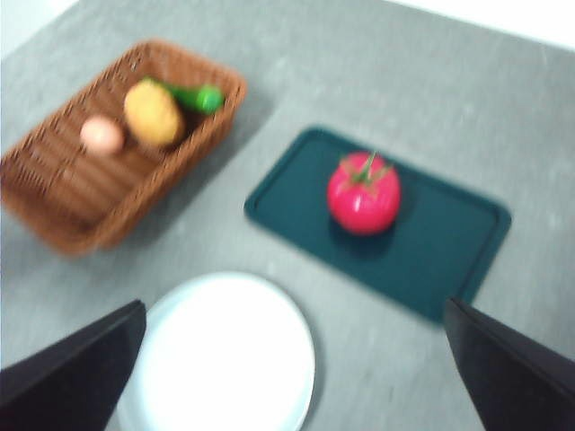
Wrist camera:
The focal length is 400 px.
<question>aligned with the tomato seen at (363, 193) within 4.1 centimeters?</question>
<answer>No.</answer>
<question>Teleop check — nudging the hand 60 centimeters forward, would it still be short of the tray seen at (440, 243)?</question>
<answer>No.</answer>
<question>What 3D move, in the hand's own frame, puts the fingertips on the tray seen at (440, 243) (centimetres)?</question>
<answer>right by 15.6, down by 11.5, forward by 28.9</answer>
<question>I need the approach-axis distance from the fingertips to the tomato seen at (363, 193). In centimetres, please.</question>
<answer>27.6</answer>
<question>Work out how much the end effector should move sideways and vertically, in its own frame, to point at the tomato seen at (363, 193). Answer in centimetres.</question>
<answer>right by 6.8, down by 5.3</answer>
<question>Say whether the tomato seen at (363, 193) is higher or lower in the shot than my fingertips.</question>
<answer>Higher.</answer>
